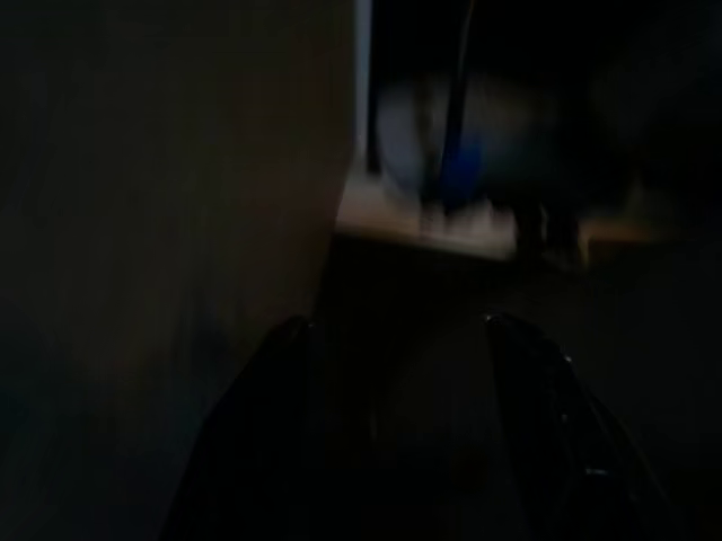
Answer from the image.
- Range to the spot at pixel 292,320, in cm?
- 10.4 centimeters
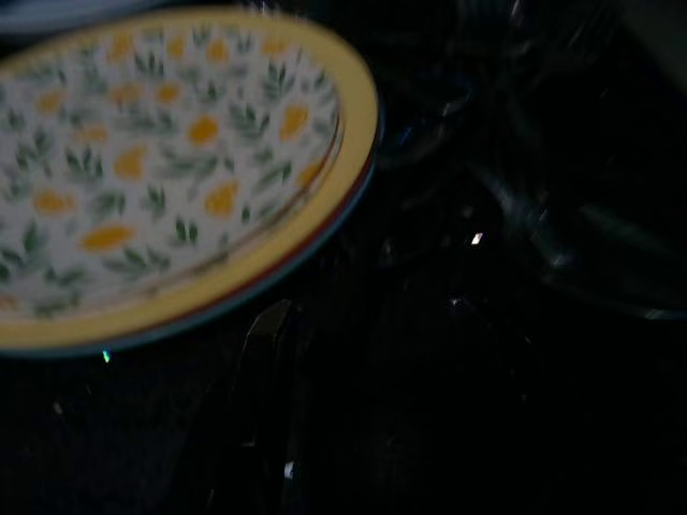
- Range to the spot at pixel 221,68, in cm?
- 21.9 centimeters
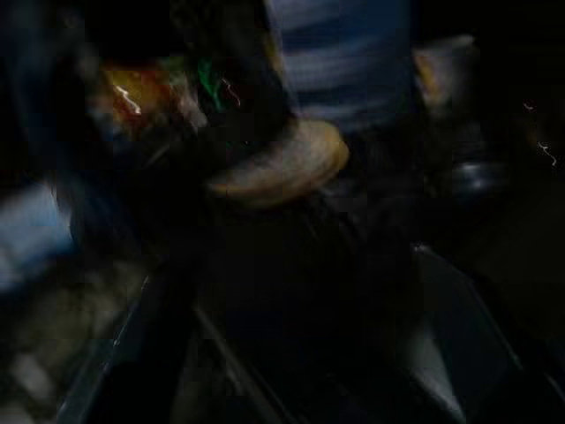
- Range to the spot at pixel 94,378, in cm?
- 6.2 centimeters
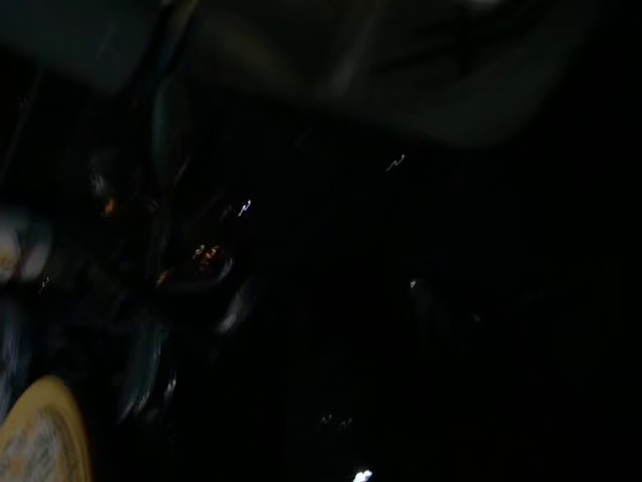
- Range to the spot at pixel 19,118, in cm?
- 41.7 centimeters
